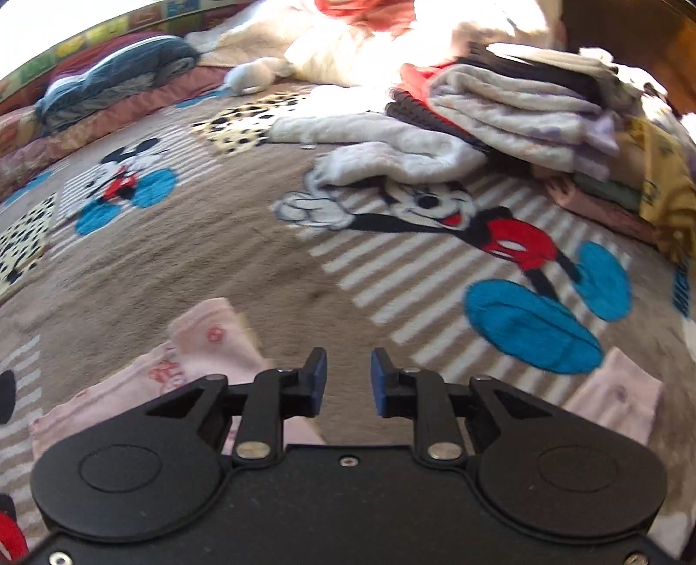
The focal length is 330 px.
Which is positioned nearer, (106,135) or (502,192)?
(502,192)

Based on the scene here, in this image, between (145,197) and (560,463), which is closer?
(560,463)

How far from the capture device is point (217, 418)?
0.252 ft

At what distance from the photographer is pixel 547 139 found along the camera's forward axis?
297mm

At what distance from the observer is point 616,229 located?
1.015 feet

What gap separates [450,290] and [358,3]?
0.658 meters

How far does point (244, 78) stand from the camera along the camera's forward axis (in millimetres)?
669

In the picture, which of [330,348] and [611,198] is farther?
[611,198]

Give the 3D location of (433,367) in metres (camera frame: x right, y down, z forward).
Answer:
(0.058, 0.059, 0.213)

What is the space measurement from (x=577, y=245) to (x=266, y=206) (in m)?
0.352

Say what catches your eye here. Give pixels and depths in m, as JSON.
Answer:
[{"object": "white garment", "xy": [392, 148], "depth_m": 0.392}, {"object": "white plush toy", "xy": [252, 78], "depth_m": 0.676}]

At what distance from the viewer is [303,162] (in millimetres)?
407

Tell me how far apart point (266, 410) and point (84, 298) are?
31.3 centimetres

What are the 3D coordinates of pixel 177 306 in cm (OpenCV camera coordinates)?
(-14.8, 2.2, 25.1)

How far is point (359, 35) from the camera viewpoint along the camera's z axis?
586 mm

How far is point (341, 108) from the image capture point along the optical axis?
1.580 feet

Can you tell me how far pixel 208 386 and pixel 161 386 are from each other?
0.156 metres

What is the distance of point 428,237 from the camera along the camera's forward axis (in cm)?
30.2
